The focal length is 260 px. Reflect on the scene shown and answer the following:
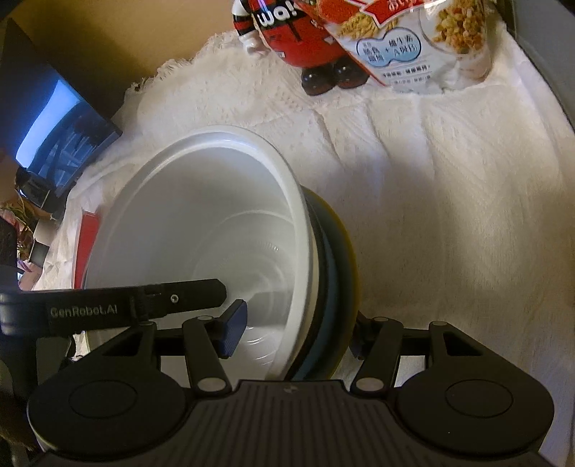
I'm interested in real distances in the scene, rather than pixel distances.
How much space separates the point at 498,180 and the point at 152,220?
23.3cm

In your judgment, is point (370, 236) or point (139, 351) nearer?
point (139, 351)

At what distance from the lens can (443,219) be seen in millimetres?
166

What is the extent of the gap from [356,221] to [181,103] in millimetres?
372

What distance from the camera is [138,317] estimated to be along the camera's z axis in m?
0.109

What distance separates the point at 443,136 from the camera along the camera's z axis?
187 millimetres

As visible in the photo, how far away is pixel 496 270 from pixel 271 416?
16.0 centimetres

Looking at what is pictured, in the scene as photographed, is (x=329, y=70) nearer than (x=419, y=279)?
No

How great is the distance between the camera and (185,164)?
0.405ft

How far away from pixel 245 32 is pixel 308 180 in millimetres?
196

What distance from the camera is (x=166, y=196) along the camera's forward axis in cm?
13.5

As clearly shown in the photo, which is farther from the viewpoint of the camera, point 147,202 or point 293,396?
point 147,202

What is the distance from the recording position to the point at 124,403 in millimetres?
42

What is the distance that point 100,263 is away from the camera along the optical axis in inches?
5.06

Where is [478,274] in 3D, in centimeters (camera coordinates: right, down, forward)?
(11.8, 2.1, 14.0)

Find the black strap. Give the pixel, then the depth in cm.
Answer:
(133,302), 10.8 cm

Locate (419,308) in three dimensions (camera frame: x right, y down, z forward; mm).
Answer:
(81, 43, 153)

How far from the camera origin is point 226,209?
0.480ft
